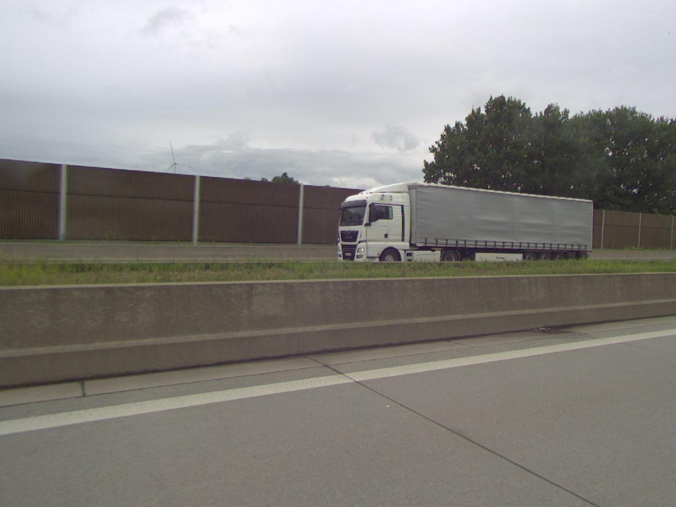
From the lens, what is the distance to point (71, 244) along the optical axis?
2109 centimetres

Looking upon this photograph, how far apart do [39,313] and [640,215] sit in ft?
173

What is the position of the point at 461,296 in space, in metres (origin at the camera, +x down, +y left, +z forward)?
(0.69, -2.09, 8.03)

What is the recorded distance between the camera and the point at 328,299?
6.75 metres

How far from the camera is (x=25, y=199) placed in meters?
21.6

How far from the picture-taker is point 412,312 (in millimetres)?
7502

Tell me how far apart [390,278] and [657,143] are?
207ft

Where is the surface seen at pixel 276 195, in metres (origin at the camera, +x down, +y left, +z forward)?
(-3.17, 3.51, 27.25)

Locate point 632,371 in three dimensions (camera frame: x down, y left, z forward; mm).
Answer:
(1368, -3541, 5647)

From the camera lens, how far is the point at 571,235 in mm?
27887

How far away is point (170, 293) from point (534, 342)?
5162 millimetres

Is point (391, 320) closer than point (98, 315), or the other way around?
point (98, 315)

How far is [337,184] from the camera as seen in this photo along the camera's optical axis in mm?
29160

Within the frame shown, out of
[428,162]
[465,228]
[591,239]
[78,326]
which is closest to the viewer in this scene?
[78,326]

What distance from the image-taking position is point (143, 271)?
6.21 m

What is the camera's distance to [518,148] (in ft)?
144

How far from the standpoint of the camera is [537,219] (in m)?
26.3

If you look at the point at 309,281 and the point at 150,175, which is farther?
the point at 150,175

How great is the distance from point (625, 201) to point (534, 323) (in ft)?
177

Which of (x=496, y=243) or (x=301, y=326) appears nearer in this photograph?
(x=301, y=326)

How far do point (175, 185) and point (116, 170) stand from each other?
2.76 meters

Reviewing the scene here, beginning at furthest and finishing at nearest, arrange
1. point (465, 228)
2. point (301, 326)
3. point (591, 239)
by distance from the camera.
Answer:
point (591, 239), point (465, 228), point (301, 326)

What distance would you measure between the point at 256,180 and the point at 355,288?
67.9 ft
